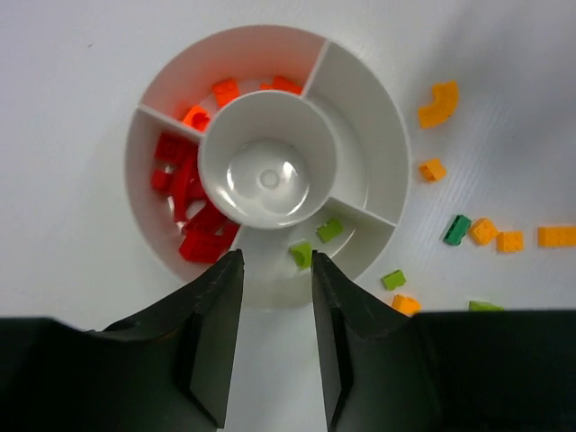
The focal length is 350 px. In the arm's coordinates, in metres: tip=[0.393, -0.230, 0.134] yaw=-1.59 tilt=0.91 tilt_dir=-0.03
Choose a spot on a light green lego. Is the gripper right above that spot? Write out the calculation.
Light green lego: pixel (330, 229)
Going straight down, the gripper lands at: (279, 247)
Error right in the picture ≈ 0.038 m
Error up in the picture ≈ 0.013 m
Picture right, in the arm's axes = (cos(yaw), sin(yaw)) = (cos(-1.59), sin(-1.59)) = (-0.019, -1.000)
Picture up, in the arm's axes = (-sin(yaw), cos(yaw)) = (1.000, -0.019)
Move = error right × picture right + error up × picture up = 0.038 × (-0.019, -1.000) + 0.013 × (1.000, -0.019) = (0.012, -0.038) m
Goal = tip + move = (0.393, -0.230) + (0.012, -0.038) = (0.405, -0.268) m
Length of the move = √(0.012² + (-0.038)²) = 0.040 m
Lined up (within 0.02 m)? 0.040 ≥ 0.02, so no
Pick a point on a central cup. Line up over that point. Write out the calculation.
Central cup: pixel (266, 162)
Going straight down, the gripper lands at: (279, 247)
Error right in the picture ≈ -0.008 m
Error up in the picture ≈ 0.060 m
Picture right, in the arm's axes = (cos(yaw), sin(yaw)) = (cos(-1.59), sin(-1.59)) = (-0.019, -1.000)
Picture up, in the arm's axes = (-sin(yaw), cos(yaw)) = (1.000, -0.019)
Move = error right × picture right + error up × picture up = -0.008 × (-0.019, -1.000) + 0.060 × (1.000, -0.019) = (0.060, 0.007) m
Goal = tip + move = (0.393, -0.230) + (0.060, 0.007) = (0.453, -0.223) m
Length of the move = √(0.060² + 0.007²) = 0.060 m
Already lined up (within 0.02 m)? 0.060 ≥ 0.02, so no
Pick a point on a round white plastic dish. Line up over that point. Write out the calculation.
Round white plastic dish: pixel (307, 130)
Going straight down, the gripper lands at: (279, 247)
Error right in the picture ≈ 0.016 m
Error up in the picture ≈ 0.062 m
Picture right, in the arm's axes = (cos(yaw), sin(yaw)) = (cos(-1.59), sin(-1.59)) = (-0.019, -1.000)
Picture up, in the arm's axes = (-sin(yaw), cos(yaw)) = (1.000, -0.019)
Move = error right × picture right + error up × picture up = 0.016 × (-0.019, -1.000) + 0.062 × (1.000, -0.019) = (0.062, -0.017) m
Goal = tip + move = (0.393, -0.230) + (0.062, -0.017) = (0.455, -0.247) m
Length of the move = √(0.062² + (-0.017)²) = 0.064 m
Already lined up (within 0.02 m)? 0.064 ≥ 0.02, so no
